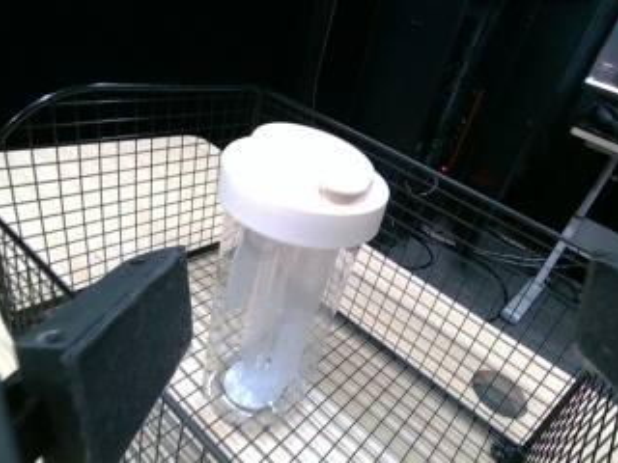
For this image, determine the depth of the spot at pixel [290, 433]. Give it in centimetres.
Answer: 27.9 cm
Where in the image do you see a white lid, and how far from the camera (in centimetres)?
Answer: [302, 184], 18.5 cm
